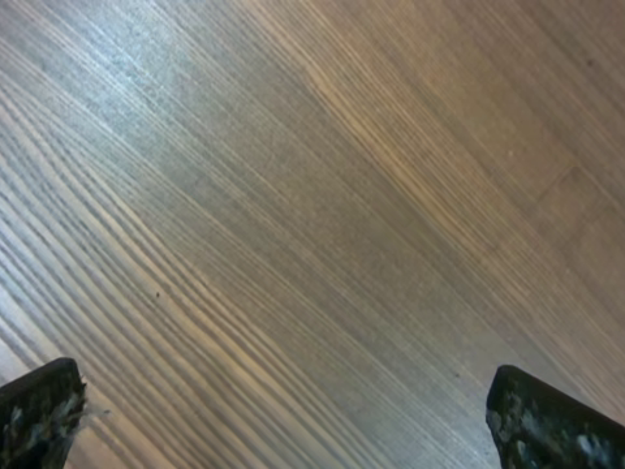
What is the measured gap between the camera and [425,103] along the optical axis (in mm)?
263

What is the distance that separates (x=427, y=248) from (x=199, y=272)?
0.457ft

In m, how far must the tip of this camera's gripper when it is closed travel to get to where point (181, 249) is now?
0.159

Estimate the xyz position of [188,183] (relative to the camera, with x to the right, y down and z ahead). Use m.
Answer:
(-0.070, -0.029, 0.235)

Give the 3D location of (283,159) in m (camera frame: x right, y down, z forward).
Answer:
(-0.017, -0.044, 0.246)

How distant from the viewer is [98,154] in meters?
0.225

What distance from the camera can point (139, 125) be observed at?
22.9 centimetres

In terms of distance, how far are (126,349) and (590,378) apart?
301 mm

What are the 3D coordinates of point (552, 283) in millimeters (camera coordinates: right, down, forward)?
(158, 32, 286)

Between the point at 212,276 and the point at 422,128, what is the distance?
0.155m

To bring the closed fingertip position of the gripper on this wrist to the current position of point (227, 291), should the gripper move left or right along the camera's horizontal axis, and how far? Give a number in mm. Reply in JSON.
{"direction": "left", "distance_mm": 43}

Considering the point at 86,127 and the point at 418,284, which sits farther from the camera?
the point at 418,284

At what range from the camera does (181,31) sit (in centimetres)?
23.2

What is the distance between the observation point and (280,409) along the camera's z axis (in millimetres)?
251

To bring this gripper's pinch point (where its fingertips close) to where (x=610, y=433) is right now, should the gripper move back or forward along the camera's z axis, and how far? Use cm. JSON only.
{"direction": "back", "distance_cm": 2.8}

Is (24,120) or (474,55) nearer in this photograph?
(24,120)

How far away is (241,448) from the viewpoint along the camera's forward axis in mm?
247

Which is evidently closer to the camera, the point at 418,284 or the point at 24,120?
the point at 24,120

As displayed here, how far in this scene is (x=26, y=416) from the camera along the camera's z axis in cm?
7.3

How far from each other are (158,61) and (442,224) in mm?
193

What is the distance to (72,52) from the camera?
220 millimetres

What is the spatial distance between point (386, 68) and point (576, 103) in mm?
132

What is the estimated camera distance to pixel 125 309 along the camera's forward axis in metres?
0.231

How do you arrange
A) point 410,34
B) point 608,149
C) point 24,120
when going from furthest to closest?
point 608,149, point 410,34, point 24,120

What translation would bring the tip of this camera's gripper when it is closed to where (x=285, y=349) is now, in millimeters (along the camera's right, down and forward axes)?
(-10, 34, 155)

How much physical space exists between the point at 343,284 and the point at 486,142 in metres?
0.128

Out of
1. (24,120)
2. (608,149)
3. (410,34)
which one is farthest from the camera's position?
(608,149)
